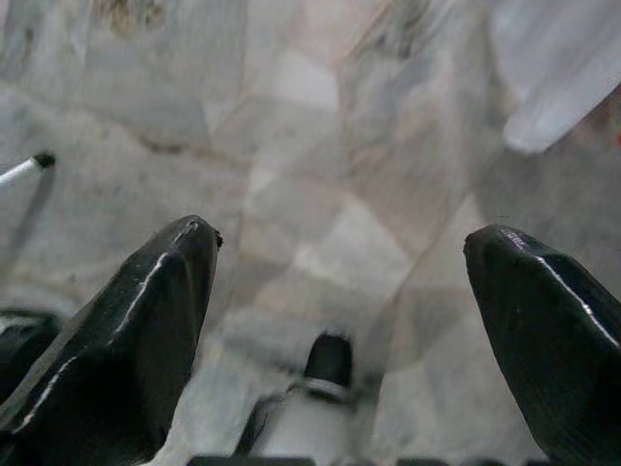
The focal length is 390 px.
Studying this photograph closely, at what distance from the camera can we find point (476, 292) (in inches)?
3.85

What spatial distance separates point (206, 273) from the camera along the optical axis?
9.2cm

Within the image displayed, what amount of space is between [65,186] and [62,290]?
18.8 centimetres

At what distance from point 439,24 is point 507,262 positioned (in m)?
0.73

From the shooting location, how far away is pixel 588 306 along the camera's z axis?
6.4cm

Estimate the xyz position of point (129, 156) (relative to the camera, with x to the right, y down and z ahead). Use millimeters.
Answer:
(-328, -130, 709)

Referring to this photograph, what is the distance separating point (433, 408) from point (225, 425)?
330mm

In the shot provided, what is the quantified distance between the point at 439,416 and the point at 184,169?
587mm

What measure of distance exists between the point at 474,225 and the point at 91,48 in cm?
77.7

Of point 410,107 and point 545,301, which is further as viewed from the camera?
point 410,107

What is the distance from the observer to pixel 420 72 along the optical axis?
2.233 feet

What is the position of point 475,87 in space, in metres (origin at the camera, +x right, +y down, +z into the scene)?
(0.283, -0.240, 0.666)

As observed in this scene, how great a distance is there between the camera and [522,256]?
77mm

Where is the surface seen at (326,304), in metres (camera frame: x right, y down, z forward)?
(0.027, 0.124, 0.643)

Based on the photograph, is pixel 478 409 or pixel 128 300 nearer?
pixel 128 300

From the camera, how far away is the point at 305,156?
68.0cm

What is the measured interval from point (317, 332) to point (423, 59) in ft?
1.65

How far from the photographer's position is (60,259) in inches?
27.23

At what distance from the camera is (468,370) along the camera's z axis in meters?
0.61

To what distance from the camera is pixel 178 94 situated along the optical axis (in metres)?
0.72

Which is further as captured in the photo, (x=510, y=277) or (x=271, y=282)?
(x=271, y=282)
